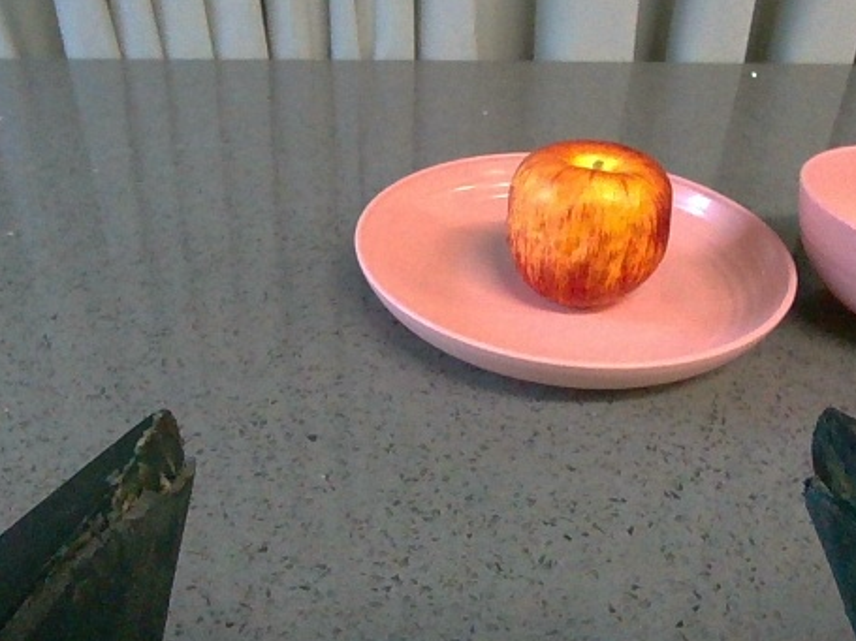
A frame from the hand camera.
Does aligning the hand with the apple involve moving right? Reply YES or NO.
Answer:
YES
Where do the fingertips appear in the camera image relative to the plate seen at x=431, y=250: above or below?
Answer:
The fingertips appear below the plate seen at x=431, y=250 in the camera image.
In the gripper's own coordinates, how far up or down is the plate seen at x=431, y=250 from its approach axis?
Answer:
The gripper's vertical error to the plate seen at x=431, y=250, expressed in its own frame, is 0.110 m down.
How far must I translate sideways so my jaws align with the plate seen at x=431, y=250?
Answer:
The TCP must translate sideways to align with the plate seen at x=431, y=250, by 0.001 m to the left.
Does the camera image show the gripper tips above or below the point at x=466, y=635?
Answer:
The gripper tips appear above the point at x=466, y=635 in the camera image.
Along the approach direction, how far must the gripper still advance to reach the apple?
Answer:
Along where the gripper points, the separation between its tips and the apple is 0.188 m.
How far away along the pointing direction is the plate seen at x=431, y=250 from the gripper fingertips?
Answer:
The forward distance from the fingertips along the approach axis to the plate seen at x=431, y=250 is 0.246 m.
